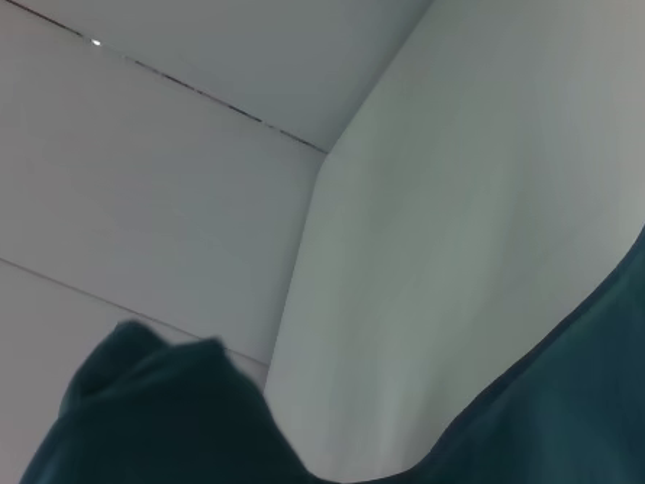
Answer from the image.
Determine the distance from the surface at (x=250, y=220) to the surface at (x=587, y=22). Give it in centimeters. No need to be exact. Approx. 69 centimetres.
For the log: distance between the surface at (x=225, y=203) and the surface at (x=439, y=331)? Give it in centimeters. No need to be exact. Approx. 64 centimetres.
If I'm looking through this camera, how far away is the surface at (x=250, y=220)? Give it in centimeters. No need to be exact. Approx. 124 centimetres.
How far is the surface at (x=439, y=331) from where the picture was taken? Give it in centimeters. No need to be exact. Approx. 65 centimetres.
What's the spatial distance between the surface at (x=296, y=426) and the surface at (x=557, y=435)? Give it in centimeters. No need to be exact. Approx. 50 centimetres.
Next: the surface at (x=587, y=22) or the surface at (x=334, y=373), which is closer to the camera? The surface at (x=587, y=22).
